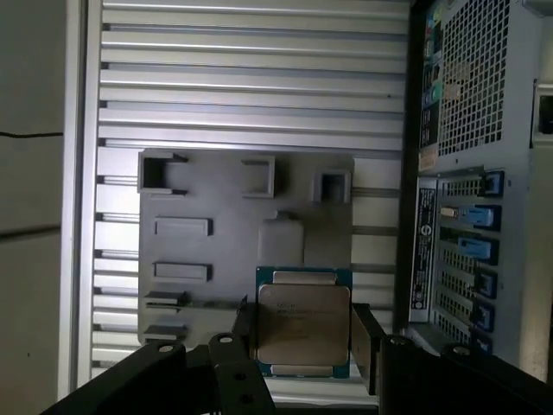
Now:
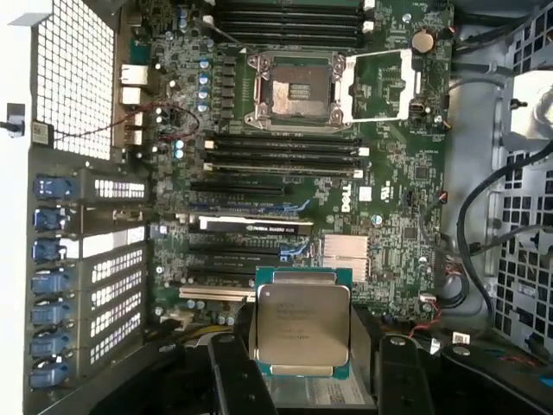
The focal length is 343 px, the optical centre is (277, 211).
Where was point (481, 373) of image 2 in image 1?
on the gripper
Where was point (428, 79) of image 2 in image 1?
out of view
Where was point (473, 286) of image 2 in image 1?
out of view
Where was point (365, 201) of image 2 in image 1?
out of view
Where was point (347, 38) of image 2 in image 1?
out of view
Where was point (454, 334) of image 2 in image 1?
out of view
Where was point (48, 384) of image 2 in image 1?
hidden
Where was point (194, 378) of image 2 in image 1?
on the gripper
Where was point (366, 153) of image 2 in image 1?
out of view
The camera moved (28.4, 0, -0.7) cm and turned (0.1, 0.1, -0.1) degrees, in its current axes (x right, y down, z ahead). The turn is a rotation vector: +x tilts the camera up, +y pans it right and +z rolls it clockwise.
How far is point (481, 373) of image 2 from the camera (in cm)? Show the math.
Match in image 1: it moves with the camera, so can't triangulate
Depth ≈ 9.4 cm
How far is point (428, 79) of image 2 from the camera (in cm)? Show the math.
Match in image 1: out of view, so can't triangulate
Depth ≈ 32.5 cm
